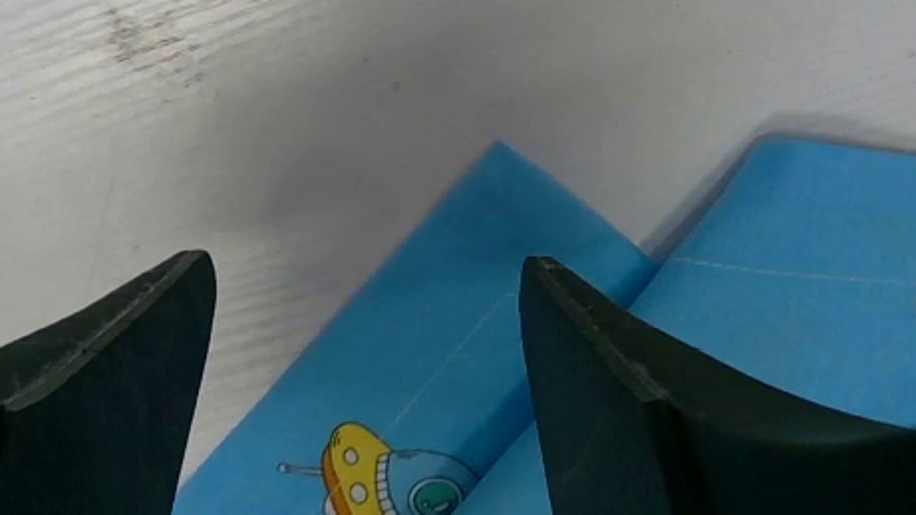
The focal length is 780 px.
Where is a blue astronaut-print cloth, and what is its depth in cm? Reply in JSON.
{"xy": [370, 446], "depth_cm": 19.7}
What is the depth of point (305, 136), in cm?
17.7
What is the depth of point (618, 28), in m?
0.173
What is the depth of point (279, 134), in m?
0.176
